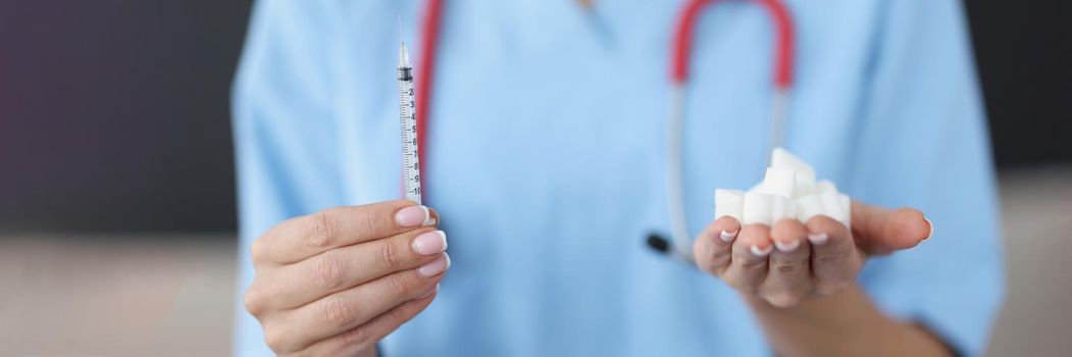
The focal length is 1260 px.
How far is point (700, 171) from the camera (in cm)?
77.8
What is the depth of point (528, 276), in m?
0.804
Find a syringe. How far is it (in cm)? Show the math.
Pixel: (408, 129)
Edges: (400, 21), (415, 202)
Size in pixels = sqrt((415 - 400)**2 + (202 - 21)**2) = 182 px
True size ~ 8.9 cm
Depth = focal length * true size / size in pixels = 1260 * 8.9 / 182 = 61.6 cm
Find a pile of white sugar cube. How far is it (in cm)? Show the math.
Pixel: (784, 195)
Edges: (715, 198), (847, 195)
Size in pixels = sqrt((847 - 715)**2 + (198 - 195)**2) = 132 px
True size ~ 6.0 cm
Depth = focal length * true size / size in pixels = 1260 * 6.0 / 132 = 57.3 cm
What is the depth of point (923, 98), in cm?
78.1
